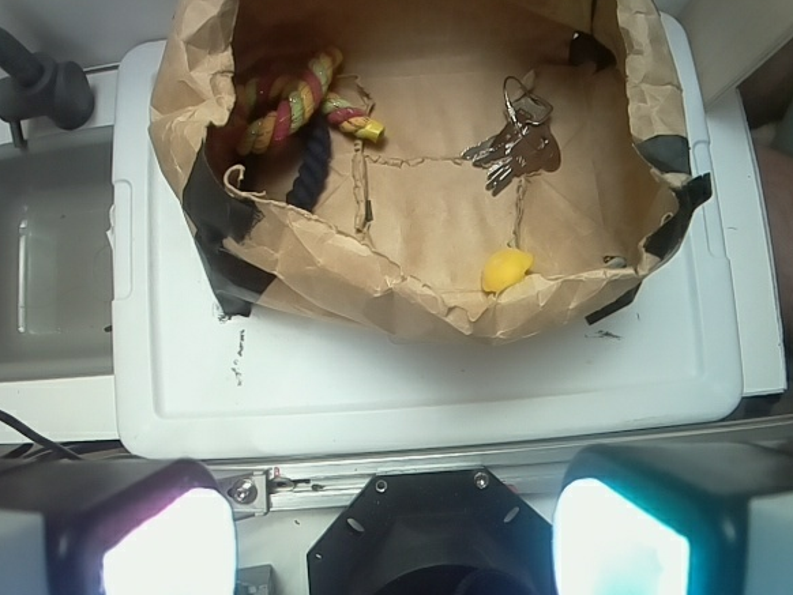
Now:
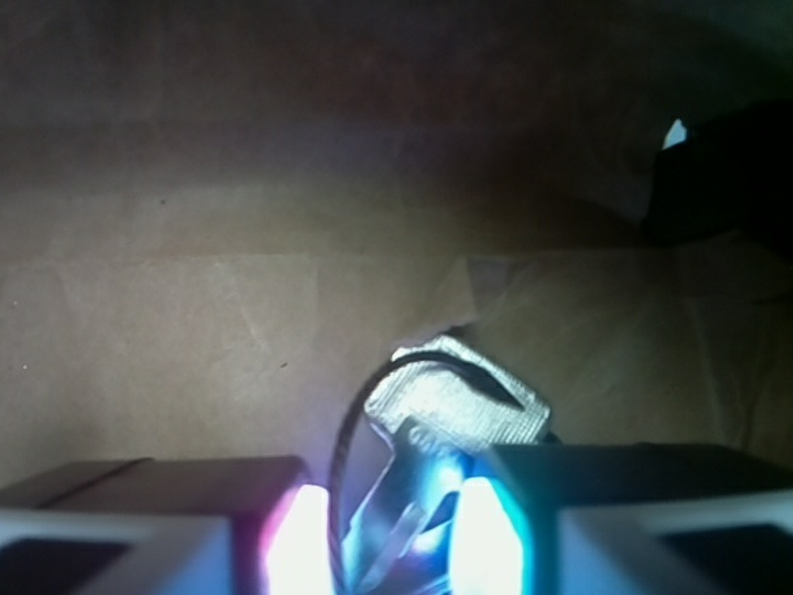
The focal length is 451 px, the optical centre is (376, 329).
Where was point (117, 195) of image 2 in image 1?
[438, 59]
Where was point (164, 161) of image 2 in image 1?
[449, 50]
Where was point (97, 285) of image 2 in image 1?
[435, 79]
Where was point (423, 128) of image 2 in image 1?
[510, 39]
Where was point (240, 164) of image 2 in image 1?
[466, 50]
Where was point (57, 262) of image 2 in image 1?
[426, 74]
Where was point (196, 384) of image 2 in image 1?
[458, 100]
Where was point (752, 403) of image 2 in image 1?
[595, 102]
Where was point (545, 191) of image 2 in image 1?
[543, 53]
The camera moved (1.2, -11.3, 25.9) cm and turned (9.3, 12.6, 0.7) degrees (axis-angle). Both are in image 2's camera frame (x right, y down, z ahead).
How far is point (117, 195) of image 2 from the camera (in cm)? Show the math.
In image 1: (438, 59)
Lens distortion: too large to triangulate
Estimated depth ≈ 6.8 cm
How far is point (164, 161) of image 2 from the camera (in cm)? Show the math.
In image 1: (449, 50)
Lens distortion: too large to triangulate
Estimated depth ≈ 6.8 cm
